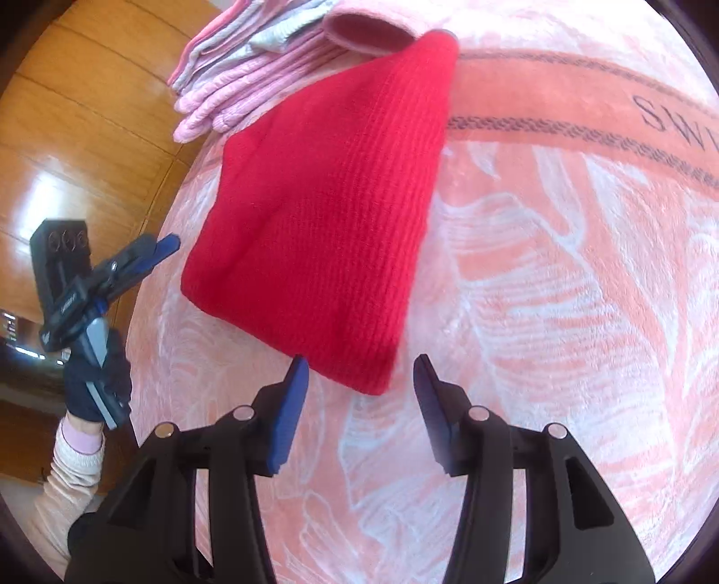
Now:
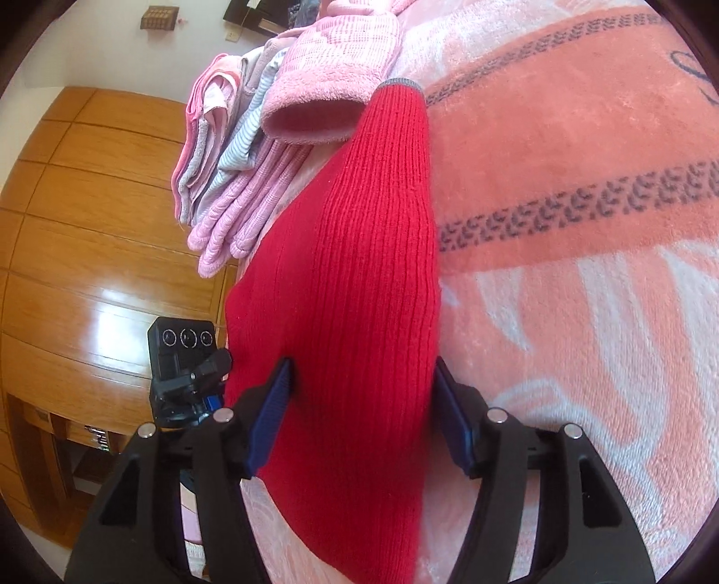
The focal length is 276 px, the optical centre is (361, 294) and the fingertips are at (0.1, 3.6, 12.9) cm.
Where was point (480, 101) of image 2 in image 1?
[496, 69]
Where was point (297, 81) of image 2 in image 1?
[375, 3]
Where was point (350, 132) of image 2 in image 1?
[387, 53]
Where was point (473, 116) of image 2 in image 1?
[489, 74]
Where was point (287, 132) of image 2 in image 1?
[336, 34]
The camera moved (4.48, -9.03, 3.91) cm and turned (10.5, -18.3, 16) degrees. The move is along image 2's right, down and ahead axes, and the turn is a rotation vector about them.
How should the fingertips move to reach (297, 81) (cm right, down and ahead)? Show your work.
Same point in image 1: (375, 3)
Lens distortion: too large to triangulate
Estimated depth ≈ 18.1 cm
Right of the camera ≈ -5.5 cm
Down from the camera ≈ -18.5 cm
From the fingertips = (right, down, depth) − fingertips = (-5.5, -18.5, 18.1) − (0.1, 3.6, 12.9) = (-5.6, -22.1, 5.2) cm
Between the fingers? no
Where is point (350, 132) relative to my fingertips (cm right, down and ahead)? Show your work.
Same point in image 1: (387, 53)
Lens distortion: too large to triangulate
Estimated depth ≈ 22.9 cm
Right of the camera ≈ -1.0 cm
Down from the camera ≈ -15.4 cm
From the fingertips = (right, down, depth) − fingertips = (-1.0, -15.4, 22.9) − (0.1, 3.6, 12.9) = (-1.1, -19.0, 10.0) cm
Between the fingers? no
